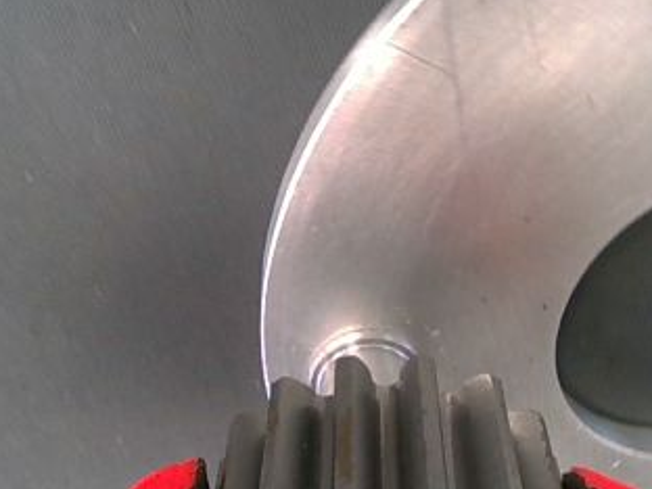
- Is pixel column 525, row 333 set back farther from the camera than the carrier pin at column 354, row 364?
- yes
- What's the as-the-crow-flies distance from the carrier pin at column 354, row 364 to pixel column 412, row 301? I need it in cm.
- 2.1 cm
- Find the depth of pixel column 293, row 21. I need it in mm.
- 102 mm
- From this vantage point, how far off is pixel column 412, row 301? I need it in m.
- 0.114 m
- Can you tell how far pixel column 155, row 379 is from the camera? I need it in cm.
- 12.5 cm
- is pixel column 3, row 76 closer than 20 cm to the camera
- yes
